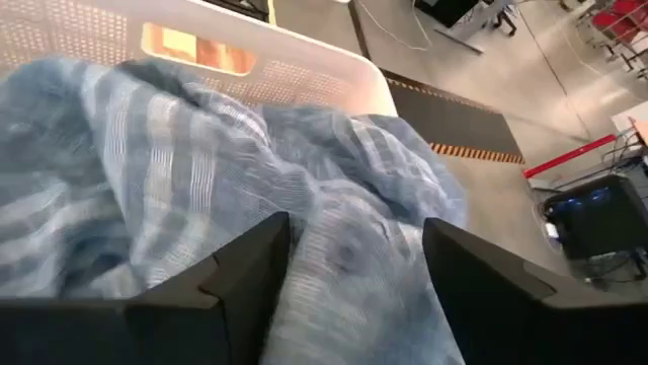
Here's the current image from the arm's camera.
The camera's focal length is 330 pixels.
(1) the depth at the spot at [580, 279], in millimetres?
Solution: 2267 millimetres
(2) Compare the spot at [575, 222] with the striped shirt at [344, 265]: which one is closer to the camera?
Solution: the striped shirt at [344, 265]
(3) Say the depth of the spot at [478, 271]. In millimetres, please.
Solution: 75 millimetres
